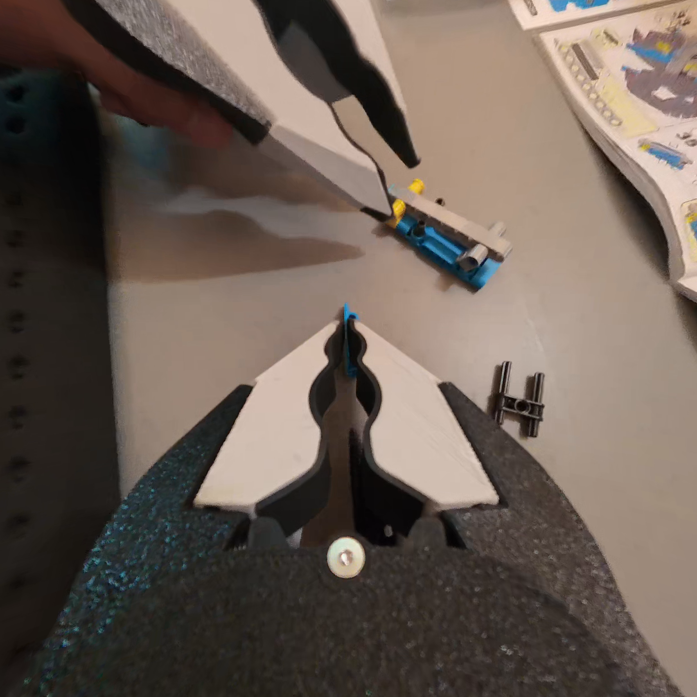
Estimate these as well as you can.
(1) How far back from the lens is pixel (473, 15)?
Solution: Maybe 220 millimetres.
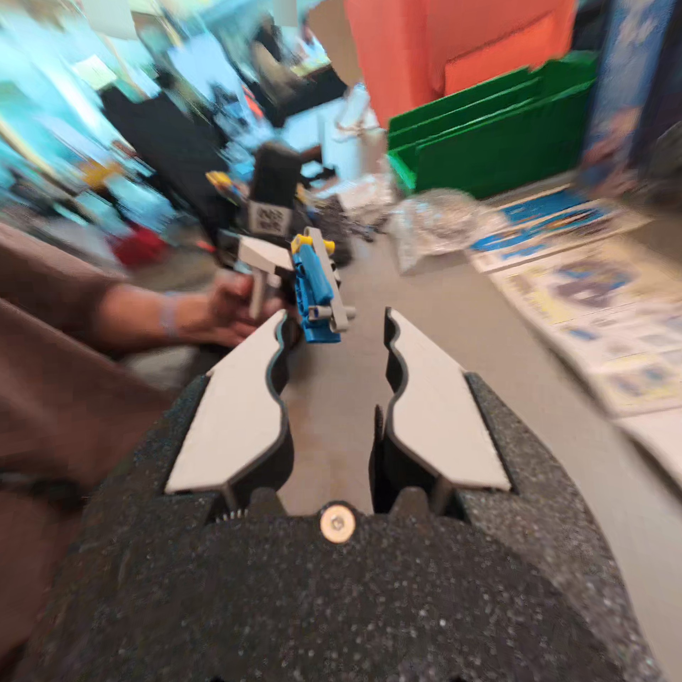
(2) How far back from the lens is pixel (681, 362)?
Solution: Maybe 194 millimetres.
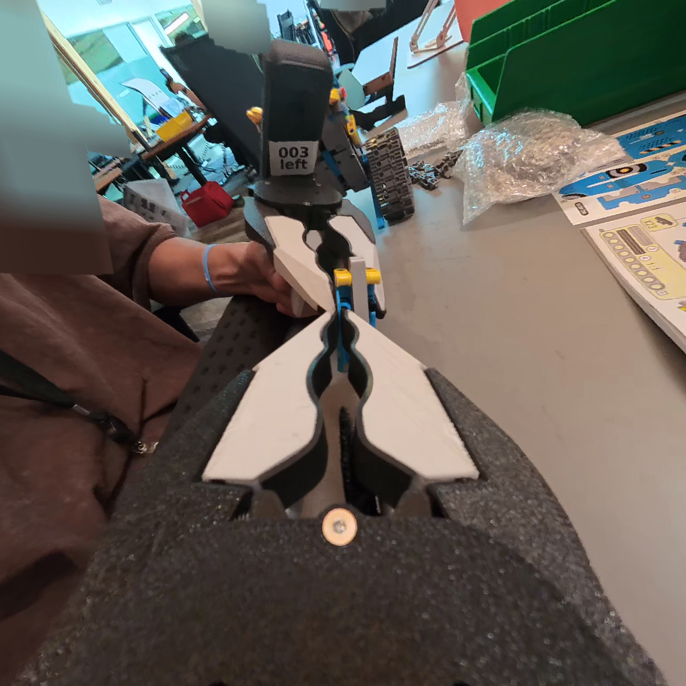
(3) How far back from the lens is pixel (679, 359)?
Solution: Maybe 167 millimetres.
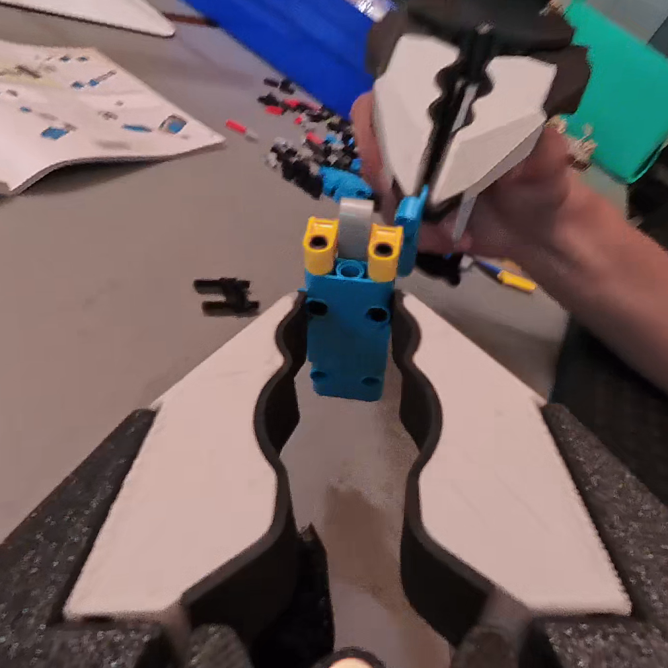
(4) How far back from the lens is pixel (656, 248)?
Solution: Maybe 346 millimetres.
